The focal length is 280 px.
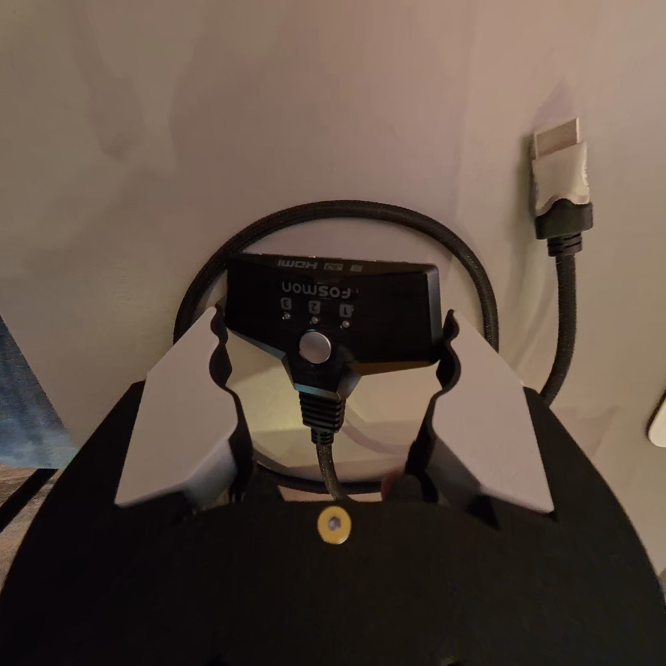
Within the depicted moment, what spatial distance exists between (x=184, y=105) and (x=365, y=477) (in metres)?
0.24

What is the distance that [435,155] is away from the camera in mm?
128

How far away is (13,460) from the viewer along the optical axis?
22.4 cm

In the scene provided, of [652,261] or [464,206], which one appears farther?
[652,261]

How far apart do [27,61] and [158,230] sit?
0.212ft

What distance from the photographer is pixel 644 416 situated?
22.1 cm

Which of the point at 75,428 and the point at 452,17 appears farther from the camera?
the point at 75,428

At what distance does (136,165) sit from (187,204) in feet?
0.07

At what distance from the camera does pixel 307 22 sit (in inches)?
4.11

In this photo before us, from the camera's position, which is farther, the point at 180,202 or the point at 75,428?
the point at 75,428

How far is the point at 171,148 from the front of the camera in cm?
11.6

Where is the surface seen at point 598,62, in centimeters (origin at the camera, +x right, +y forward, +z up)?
(11.3, 11.9, 11.5)

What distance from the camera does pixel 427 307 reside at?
0.11 meters

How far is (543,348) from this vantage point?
18.2 cm

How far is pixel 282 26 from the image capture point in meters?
0.10

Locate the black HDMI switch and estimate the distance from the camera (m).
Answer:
(330, 299), 0.116 m

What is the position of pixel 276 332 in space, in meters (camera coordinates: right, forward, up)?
(-0.026, 0.128, 0.000)

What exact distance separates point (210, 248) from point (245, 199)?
2.9 centimetres
